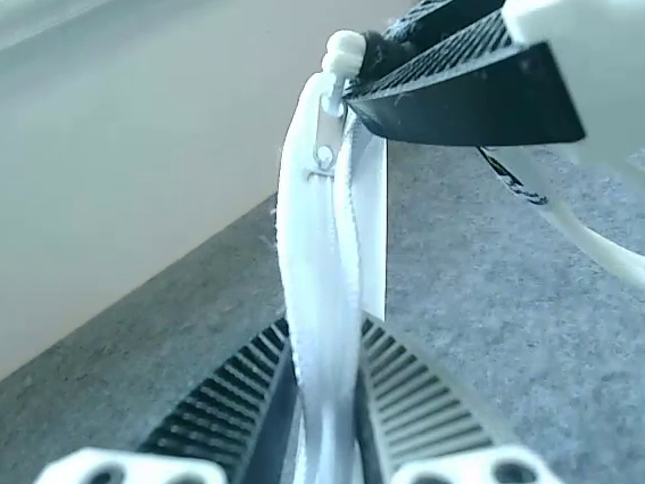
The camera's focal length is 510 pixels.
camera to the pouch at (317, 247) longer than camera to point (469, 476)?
yes
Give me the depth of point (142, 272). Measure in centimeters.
about 51.2 cm
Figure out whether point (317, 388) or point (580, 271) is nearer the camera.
point (317, 388)
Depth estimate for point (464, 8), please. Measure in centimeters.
about 15.4 cm
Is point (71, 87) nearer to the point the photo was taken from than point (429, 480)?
no
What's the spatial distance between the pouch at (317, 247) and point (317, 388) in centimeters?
about 3.4 cm
